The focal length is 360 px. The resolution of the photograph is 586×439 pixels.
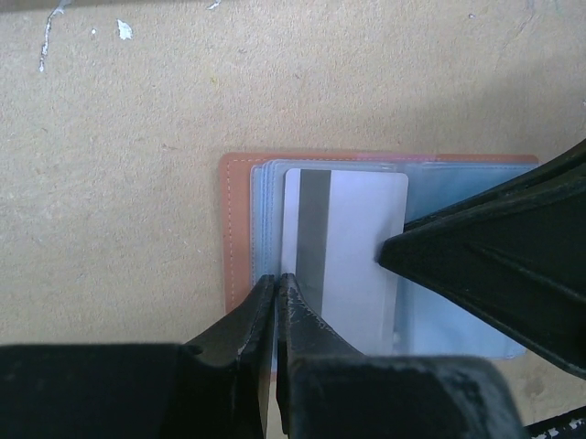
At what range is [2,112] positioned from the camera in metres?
0.130

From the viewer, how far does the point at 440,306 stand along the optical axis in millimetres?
176

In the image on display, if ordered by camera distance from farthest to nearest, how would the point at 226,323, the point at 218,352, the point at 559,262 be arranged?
the point at 559,262 > the point at 226,323 > the point at 218,352

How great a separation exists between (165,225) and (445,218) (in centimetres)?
11.2

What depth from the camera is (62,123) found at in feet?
0.442

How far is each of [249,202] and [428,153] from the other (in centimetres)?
8.8

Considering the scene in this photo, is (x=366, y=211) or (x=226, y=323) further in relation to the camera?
(x=366, y=211)

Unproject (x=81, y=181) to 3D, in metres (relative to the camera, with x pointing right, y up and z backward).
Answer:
(-0.085, 0.016, -0.139)

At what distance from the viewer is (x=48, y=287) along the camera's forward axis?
0.141m

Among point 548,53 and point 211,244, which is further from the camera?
point 548,53

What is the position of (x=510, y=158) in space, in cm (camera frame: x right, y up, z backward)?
(10.8, 3.2, -17.9)

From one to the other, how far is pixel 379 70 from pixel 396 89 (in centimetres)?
1.2

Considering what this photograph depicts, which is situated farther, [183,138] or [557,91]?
[557,91]

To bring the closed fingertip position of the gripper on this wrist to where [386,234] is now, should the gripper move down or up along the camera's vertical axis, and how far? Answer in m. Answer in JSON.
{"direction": "up", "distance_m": 0.019}

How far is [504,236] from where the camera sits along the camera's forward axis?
0.397 ft

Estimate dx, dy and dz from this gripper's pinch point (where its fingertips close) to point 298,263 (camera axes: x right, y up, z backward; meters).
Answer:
(0.009, 0.007, -0.006)

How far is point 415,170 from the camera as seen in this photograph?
0.165 meters

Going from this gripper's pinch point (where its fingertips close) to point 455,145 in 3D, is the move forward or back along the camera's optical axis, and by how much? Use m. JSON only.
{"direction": "forward", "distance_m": 0.023}

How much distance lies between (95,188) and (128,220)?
17 millimetres

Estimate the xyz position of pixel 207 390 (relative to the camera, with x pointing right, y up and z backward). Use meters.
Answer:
(-0.011, -0.020, -0.042)

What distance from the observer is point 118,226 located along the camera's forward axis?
144 mm

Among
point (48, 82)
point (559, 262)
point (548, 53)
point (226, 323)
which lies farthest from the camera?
point (548, 53)

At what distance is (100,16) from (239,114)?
0.062 meters

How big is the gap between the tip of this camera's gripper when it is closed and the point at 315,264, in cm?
1.9

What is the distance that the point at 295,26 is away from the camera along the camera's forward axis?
0.148 m

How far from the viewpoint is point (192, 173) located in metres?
0.147

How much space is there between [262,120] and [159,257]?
72 mm
